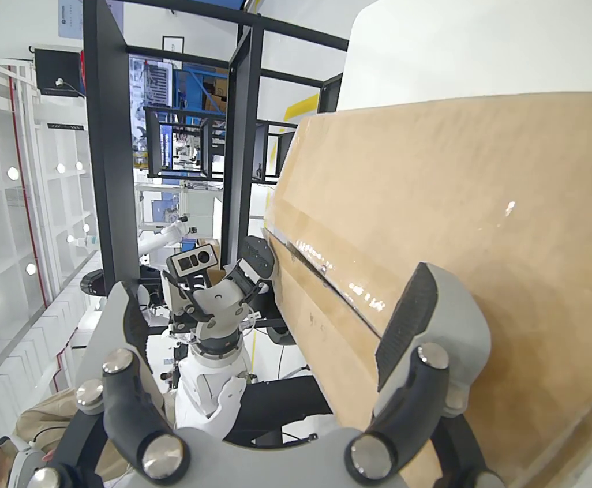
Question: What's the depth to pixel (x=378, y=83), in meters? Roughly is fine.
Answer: 0.45m

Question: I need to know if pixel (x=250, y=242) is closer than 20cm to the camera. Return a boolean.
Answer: false

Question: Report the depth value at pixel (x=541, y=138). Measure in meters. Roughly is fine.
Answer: 0.10m

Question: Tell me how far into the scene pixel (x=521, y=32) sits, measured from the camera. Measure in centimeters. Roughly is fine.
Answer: 25cm

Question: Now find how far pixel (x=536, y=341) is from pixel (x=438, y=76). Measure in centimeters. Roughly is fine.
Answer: 36cm

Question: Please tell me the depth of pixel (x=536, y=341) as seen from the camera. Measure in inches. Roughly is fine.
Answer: 4in

